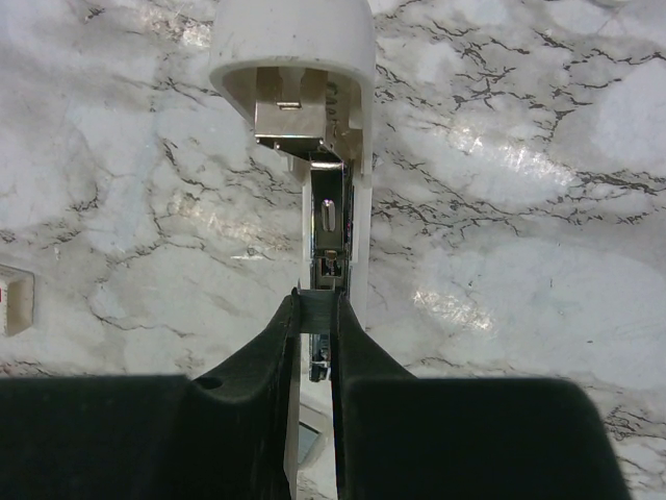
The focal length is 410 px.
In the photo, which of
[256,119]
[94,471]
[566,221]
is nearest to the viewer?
[94,471]

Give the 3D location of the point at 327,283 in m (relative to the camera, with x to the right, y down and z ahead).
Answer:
(-0.003, 0.013, 0.164)

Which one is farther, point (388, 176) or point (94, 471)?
point (388, 176)

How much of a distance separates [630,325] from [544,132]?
0.326 ft

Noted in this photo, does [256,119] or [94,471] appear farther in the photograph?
[256,119]

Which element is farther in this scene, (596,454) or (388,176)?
(388,176)

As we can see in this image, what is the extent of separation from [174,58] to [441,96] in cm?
11.4

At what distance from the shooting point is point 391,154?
176 mm

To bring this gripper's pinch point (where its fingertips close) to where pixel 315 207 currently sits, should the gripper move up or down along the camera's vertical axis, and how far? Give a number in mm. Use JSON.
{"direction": "up", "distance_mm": 35}

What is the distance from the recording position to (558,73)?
0.531ft

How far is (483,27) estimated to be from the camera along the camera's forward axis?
0.524ft

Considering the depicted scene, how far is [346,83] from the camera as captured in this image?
0.07 metres

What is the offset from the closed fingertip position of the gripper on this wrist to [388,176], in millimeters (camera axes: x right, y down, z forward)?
(29, -53, 30)

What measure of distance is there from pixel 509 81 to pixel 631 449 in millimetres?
191

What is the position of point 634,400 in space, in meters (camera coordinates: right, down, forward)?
(0.146, 0.073, 0.198)

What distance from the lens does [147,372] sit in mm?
218

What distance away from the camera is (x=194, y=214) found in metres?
0.19

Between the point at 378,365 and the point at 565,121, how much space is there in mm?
140

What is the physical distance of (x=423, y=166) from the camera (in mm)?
176

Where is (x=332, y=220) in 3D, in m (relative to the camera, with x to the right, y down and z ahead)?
(-0.001, -0.011, 0.146)

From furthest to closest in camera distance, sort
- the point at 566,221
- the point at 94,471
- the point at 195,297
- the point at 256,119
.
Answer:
the point at 195,297, the point at 566,221, the point at 256,119, the point at 94,471

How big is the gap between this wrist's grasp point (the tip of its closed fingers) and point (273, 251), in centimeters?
5.4

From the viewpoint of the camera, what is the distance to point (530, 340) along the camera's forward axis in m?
0.19

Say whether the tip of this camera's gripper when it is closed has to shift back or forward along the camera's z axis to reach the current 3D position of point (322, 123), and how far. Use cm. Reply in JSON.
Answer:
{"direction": "back", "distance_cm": 7.6}

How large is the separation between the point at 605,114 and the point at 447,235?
7.9 cm

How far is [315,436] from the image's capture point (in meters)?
0.21

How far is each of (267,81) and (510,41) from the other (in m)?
0.13
